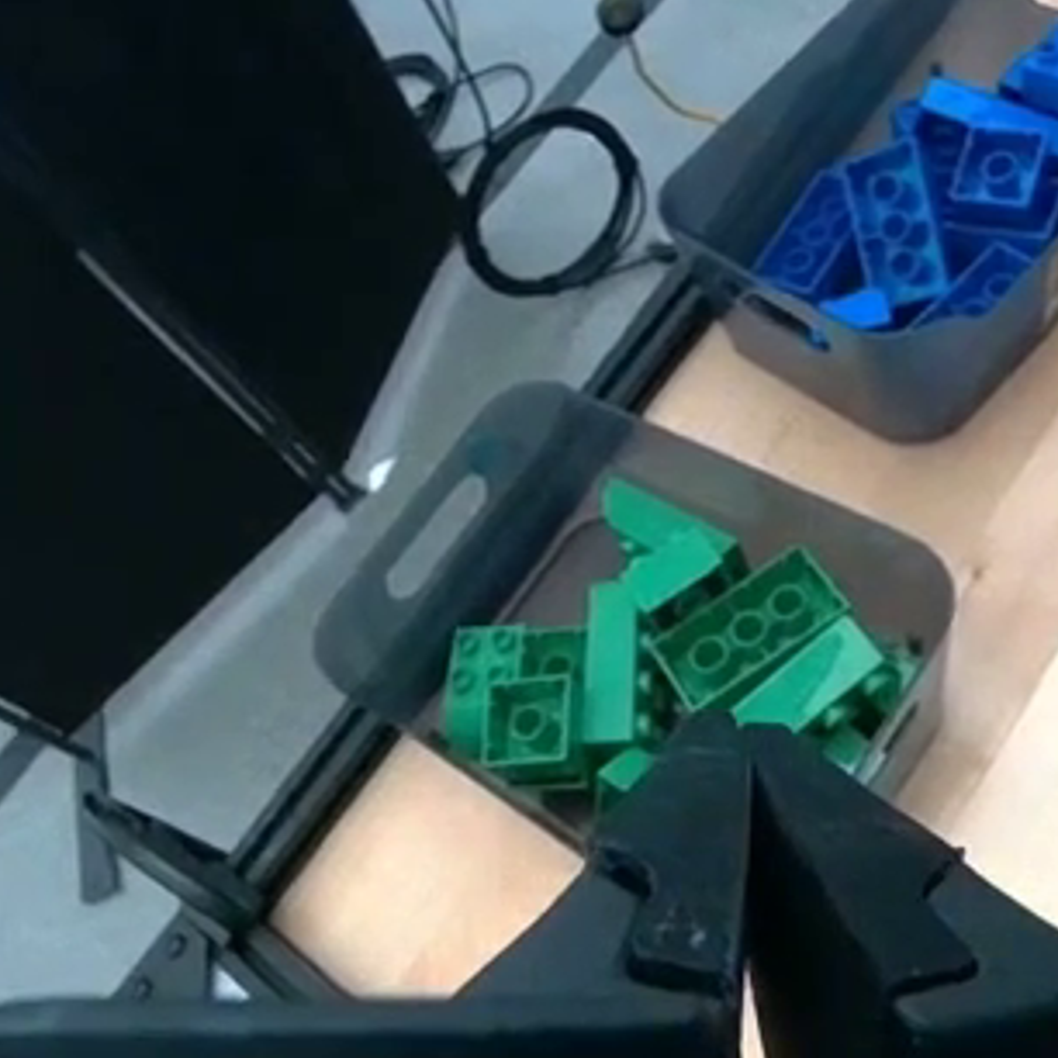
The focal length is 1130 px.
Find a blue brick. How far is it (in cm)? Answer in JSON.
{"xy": [821, 226], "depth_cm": 48.0}
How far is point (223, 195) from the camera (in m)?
1.401
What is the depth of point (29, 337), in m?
1.264
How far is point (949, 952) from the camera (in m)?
0.064
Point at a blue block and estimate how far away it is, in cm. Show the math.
Location: (890, 198)
Opposite edges: (879, 150), (913, 302)
Apparent size = √((913 − 879)² + (302 − 150)²) = 156 px
Physical size ≈ 6.6 cm
Distance = focal length × physical size ÷ apparent size = 1130 × 6.6 ÷ 156 = 47.8 cm
